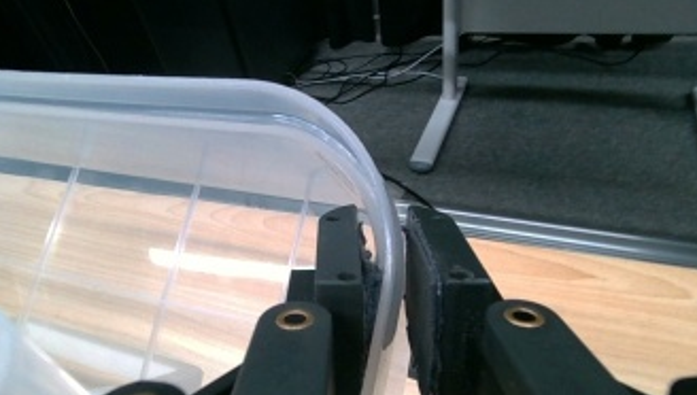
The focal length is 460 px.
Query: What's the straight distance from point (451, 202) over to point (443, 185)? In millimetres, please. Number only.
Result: 73
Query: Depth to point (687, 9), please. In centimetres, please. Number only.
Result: 125
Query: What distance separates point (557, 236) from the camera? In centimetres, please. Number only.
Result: 114
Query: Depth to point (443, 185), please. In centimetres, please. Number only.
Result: 133
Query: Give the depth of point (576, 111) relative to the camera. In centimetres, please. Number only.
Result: 149
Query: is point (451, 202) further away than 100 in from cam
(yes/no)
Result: No
